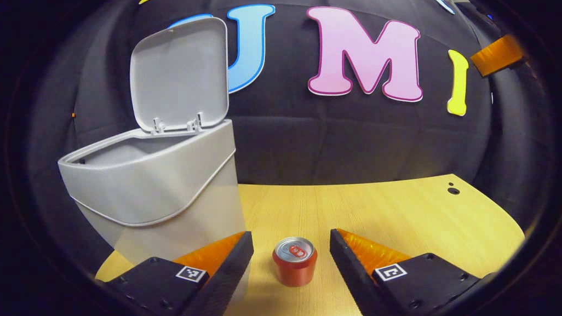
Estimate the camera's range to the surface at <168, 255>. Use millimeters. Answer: Maybe 95 mm.
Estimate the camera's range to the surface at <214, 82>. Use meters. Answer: It's 0.22 m away.
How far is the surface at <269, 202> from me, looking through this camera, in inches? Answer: 19 in from the camera.
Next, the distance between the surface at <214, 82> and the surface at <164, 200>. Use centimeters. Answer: Around 20 cm, point to point.
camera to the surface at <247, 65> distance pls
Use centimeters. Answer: I'd say 38 cm.
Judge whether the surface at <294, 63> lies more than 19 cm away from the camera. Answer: yes
